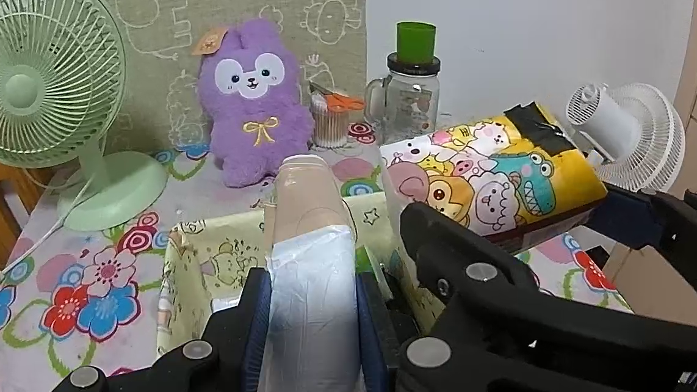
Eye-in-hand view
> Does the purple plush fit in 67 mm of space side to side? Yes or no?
No
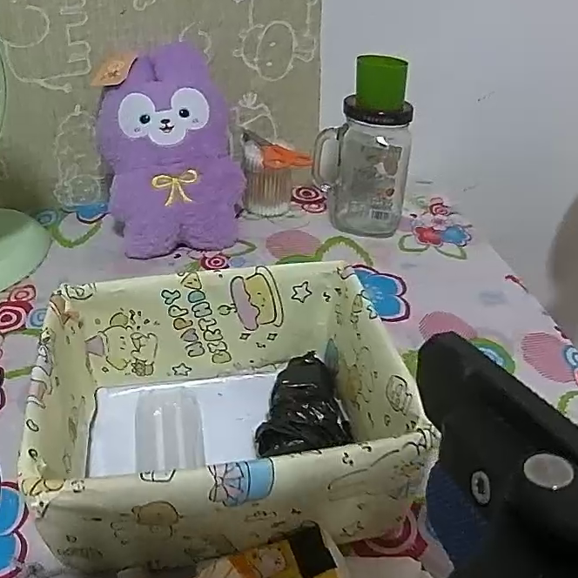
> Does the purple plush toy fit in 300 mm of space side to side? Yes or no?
Yes
